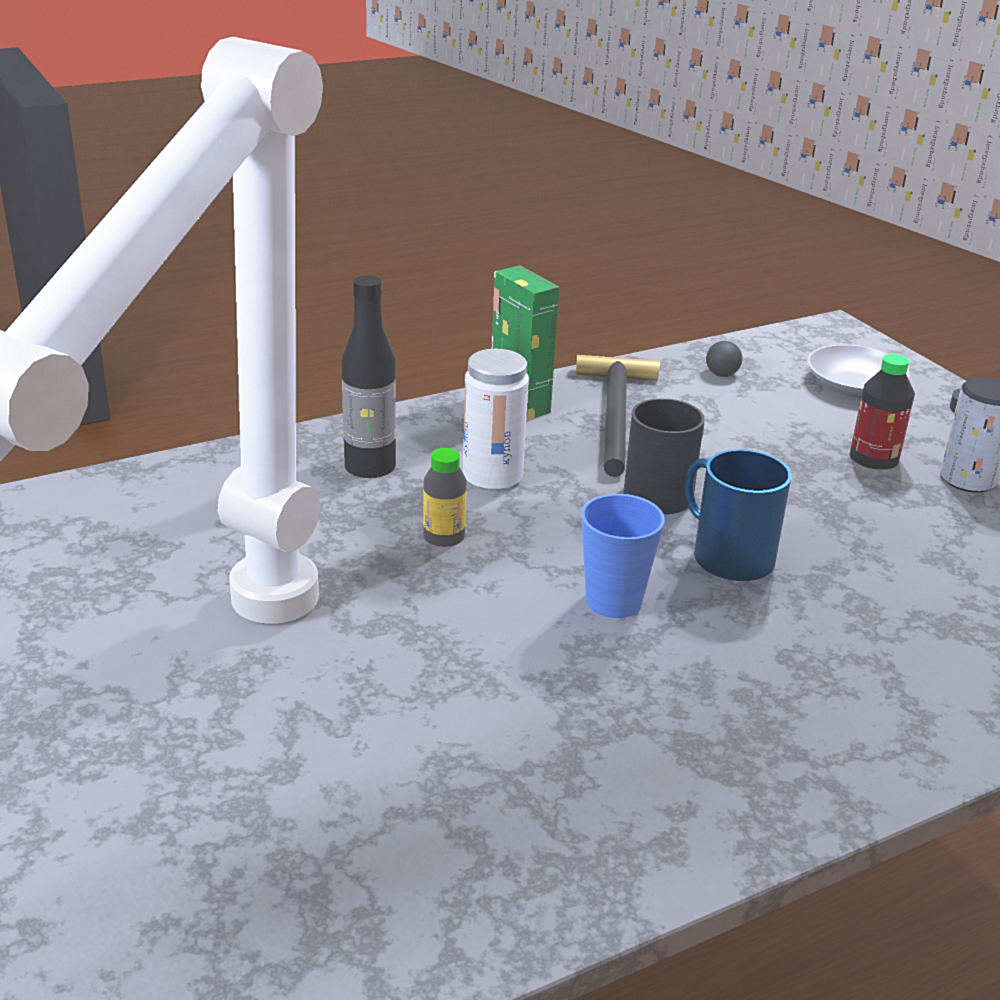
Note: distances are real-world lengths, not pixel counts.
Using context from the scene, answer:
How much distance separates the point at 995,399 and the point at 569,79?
409.5 centimetres

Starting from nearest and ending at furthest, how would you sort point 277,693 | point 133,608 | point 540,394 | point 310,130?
point 277,693 → point 133,608 → point 540,394 → point 310,130

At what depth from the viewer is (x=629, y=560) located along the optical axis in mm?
1243

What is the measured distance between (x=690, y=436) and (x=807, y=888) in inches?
21.11

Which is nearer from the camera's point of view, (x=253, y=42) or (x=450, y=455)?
(x=253, y=42)

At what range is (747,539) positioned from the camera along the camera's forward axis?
1325mm

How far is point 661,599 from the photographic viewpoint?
132.0 centimetres

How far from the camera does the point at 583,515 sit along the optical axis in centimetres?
125.8

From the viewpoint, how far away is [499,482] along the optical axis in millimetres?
1474

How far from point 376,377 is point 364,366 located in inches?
0.73

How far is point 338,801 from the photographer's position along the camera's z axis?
3.494 feet

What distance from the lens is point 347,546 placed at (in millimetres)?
1378

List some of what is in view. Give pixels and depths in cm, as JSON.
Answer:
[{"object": "bowl", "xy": [846, 366], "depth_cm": 178.4}, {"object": "bottle", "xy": [883, 415], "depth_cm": 152.3}]

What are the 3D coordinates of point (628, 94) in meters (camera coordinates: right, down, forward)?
(0.495, -1.562, 5.002)

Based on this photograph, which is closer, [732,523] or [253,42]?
[253,42]

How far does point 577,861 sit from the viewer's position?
1.02 meters

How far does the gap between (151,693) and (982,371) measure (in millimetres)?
2719

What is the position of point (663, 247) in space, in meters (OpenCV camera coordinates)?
(0.504, -0.778, 3.999)
